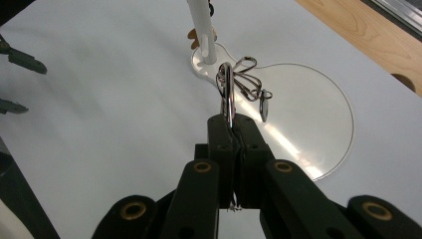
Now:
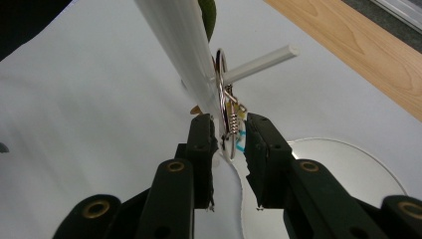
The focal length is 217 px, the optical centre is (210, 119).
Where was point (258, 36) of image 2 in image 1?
out of view
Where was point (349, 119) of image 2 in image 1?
[309, 51]
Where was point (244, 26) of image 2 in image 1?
out of view
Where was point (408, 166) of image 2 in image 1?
[349, 83]
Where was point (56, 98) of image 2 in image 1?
[68, 43]
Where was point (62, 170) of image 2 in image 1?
[77, 100]
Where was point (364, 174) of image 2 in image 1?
[317, 88]
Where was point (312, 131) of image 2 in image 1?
[280, 61]
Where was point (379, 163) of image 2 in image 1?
[328, 80]
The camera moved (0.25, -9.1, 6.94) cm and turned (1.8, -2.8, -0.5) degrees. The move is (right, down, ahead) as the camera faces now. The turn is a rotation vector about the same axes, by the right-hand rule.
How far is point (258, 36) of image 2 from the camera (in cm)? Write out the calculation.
Match in image 1: out of view, so can't triangulate
Depth by eye ≈ 29.6 cm
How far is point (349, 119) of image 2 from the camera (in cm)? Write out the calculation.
Match in image 1: (309, 51)
Lens distortion: small
With the camera's turn undone = (309, 51) rotated by (-1.8, 2.8, 0.5) degrees = (322, 58)
Parallax in y = 58 − 119 = -61 px
Pixels from centre = 58 − 119 = -61 px
Depth = (focal length × move down − pixels from centre × move ahead) / parallax = (217 × (-9.1) − (-61) × 6.94) / (-61) = (-1974.7 − (-423.34)) / (-61) = -1551.36 / (-61) = 25.4 cm
